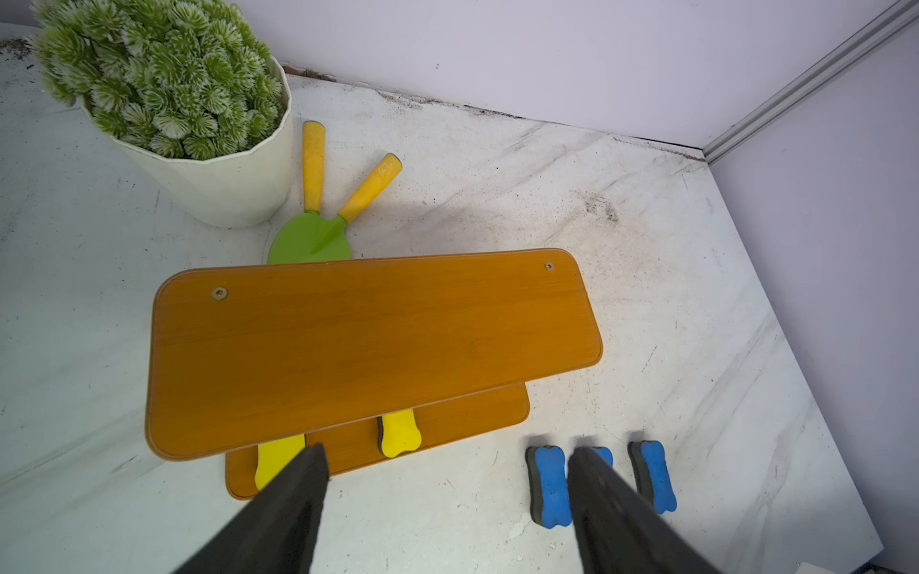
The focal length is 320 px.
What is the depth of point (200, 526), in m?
0.26
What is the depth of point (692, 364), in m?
0.49
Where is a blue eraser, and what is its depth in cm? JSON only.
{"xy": [550, 509], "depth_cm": 32.9}
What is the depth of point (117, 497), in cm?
24.8
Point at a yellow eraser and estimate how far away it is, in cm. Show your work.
Pixel: (400, 435)
Edges: (380, 438), (418, 429)
Apparent size = sqrt((418 - 380)^2 + (438 - 429)^2) = 39 px
True size: about 3.6 cm
Depth = focal length * true size / apparent size = 320 * 3.6 / 39 = 29.5 cm
